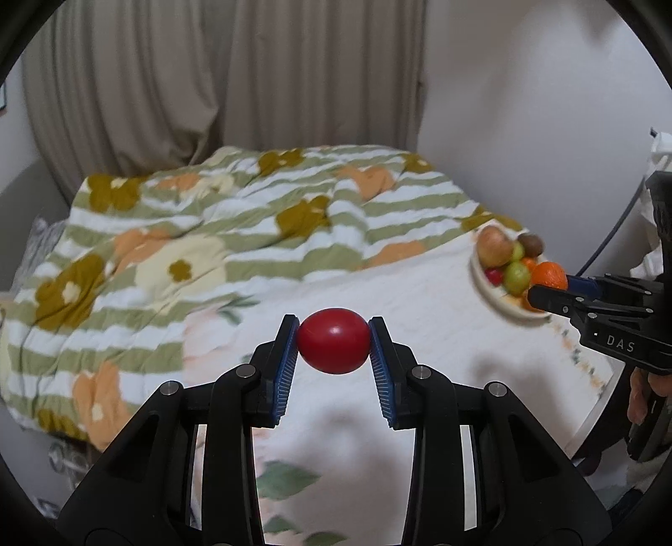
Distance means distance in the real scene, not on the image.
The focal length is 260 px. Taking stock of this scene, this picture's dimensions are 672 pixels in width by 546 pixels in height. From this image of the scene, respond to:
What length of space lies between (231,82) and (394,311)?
1.203 metres

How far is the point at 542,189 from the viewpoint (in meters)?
0.723

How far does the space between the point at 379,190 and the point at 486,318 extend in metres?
0.701

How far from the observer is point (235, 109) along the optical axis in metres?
1.051

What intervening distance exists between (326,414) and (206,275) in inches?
20.11

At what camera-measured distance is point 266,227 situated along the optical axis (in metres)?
0.729

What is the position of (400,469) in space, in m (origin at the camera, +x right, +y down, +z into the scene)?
(0.071, 0.227, 0.199)

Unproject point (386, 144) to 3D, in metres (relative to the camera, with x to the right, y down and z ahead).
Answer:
(0.324, -0.711, 1.503)

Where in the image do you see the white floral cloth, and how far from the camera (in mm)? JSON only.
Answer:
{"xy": [420, 311], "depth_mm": 354}

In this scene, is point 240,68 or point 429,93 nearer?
point 240,68

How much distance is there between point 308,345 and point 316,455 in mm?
203

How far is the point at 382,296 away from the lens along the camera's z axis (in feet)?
1.225

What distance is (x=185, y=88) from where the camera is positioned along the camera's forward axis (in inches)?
31.69

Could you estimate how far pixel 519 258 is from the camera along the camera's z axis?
1.261 ft

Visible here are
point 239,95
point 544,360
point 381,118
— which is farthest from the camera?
point 381,118

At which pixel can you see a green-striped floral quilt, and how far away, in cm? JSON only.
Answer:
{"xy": [210, 244], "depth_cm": 65.1}

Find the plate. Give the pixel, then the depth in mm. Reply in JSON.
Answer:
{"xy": [500, 303], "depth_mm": 335}

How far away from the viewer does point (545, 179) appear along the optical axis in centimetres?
69.4

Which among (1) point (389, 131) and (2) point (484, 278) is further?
(1) point (389, 131)

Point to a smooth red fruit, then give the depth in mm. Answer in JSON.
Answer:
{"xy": [334, 341], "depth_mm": 103}

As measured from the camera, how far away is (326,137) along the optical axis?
1352mm
